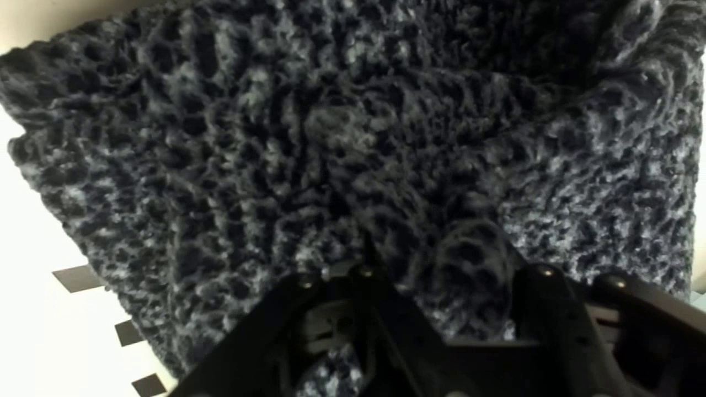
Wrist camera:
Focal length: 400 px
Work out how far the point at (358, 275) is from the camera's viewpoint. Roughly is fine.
124 millimeters
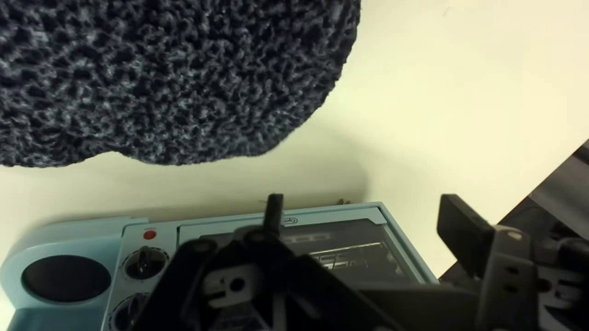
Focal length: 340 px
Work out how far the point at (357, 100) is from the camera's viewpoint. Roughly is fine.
384 millimeters
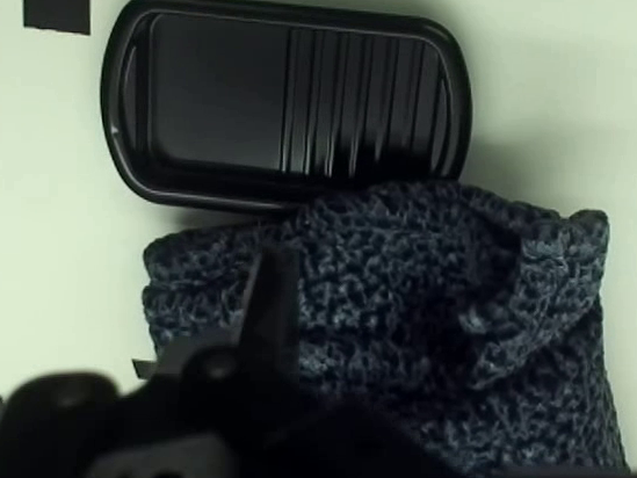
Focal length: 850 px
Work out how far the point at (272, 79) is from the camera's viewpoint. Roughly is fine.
599 millimeters
